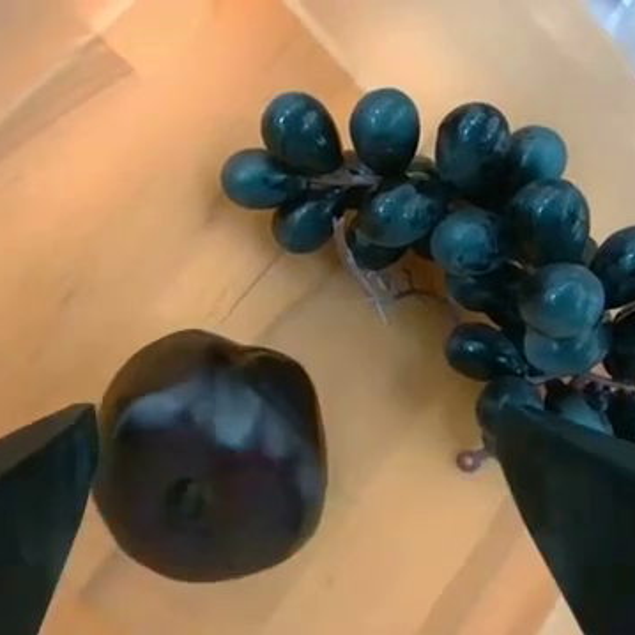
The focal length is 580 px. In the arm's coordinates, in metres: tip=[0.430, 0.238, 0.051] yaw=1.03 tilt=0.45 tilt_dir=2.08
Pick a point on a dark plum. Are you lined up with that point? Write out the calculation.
Dark plum: at (209, 457)
Spot straight below the gripper: (280, 414)
Offset right in the picture ~ -0.016 m
Offset up in the picture ~ -0.008 m
Picture right, in the arm's axes = (cos(yaw), sin(yaw)) = (cos(1.03), sin(1.03)) = (0.515, 0.857)
Picture up, in the arm's axes = (-sin(yaw), cos(yaw)) = (-0.857, 0.515)
Move = offset right * picture right + offset up * picture up = -0.016 * (0.515, 0.857) + (-0.008) * (-0.857, 0.515) = (-0.001, -0.018) m
Target = tip + move = (0.430, 0.238) + (-0.001, -0.018) = (0.429, 0.220) m
Distance to move = sqrt((-0.001)**2 + (-0.018)**2) = 0.018 m
Lined up (within 0.02 m)? 0.018 < 0.02, so yes
